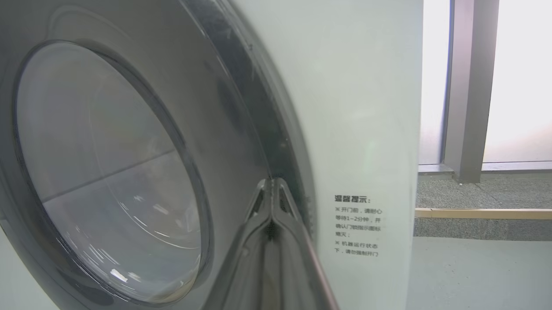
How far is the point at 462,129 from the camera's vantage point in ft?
2.822

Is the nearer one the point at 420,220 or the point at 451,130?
the point at 420,220

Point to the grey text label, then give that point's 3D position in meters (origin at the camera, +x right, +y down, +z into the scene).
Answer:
(357, 225), at (0.055, 0.047, 0.146)

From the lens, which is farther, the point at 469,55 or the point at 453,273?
the point at 469,55

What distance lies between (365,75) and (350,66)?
1.0cm

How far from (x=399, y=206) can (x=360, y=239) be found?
1.36 inches

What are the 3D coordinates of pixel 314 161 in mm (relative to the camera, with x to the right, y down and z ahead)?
(23, 4, 133)

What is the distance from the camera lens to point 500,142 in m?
0.931

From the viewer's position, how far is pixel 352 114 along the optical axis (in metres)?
0.130

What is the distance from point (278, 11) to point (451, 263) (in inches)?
35.50

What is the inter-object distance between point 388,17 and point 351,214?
118 mm

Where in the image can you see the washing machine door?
[111,173]

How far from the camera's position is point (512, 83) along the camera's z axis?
0.858 meters

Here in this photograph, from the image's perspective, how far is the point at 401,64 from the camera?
12.1 cm

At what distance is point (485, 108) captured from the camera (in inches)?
31.85

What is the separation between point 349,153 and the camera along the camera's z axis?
13.3 centimetres

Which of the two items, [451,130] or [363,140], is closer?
[363,140]

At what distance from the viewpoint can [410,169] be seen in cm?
13.3

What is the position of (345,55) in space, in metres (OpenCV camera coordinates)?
(0.039, -0.056, 0.123)
